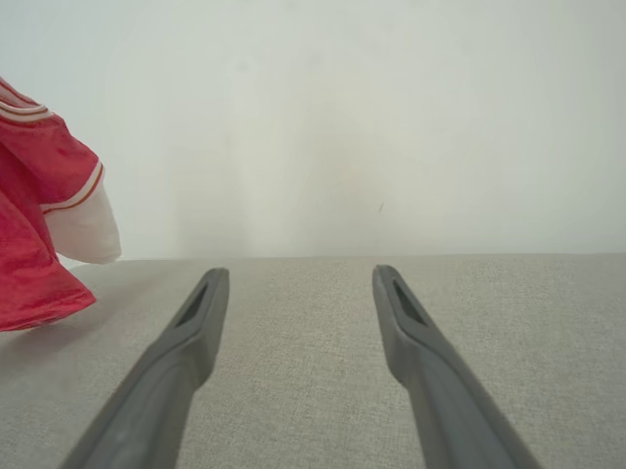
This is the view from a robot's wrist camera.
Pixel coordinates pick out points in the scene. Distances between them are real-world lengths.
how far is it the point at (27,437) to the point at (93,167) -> Around 24.8 centimetres.
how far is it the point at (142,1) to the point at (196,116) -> Around 18.7 centimetres.
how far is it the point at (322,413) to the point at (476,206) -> Around 42.1 centimetres.
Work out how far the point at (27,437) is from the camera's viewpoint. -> Around 25.4 centimetres.
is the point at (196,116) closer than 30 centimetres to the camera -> No.
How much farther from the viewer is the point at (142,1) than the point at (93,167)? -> Around 22.6 centimetres.
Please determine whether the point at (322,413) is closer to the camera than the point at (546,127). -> Yes.
